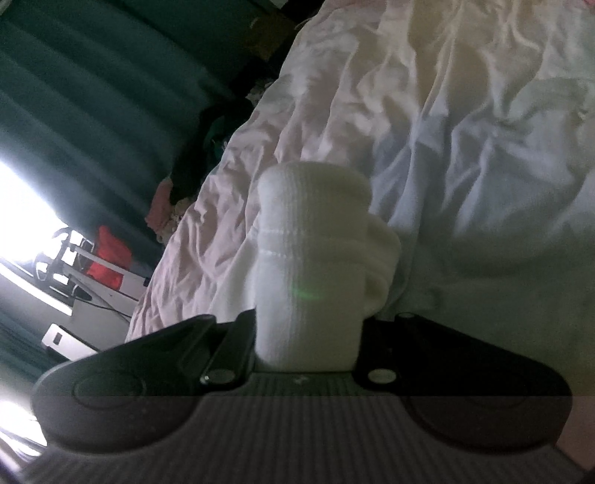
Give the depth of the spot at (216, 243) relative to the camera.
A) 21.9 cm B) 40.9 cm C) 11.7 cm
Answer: B) 40.9 cm
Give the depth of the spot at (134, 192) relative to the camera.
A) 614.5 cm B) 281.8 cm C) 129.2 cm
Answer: C) 129.2 cm
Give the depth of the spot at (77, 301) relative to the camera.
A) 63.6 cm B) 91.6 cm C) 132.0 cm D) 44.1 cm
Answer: C) 132.0 cm
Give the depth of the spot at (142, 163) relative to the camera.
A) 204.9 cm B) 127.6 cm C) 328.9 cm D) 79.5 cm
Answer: B) 127.6 cm
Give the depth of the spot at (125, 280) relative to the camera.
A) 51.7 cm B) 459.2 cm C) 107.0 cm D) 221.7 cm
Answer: C) 107.0 cm
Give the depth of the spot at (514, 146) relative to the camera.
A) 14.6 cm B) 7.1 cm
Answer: A) 14.6 cm
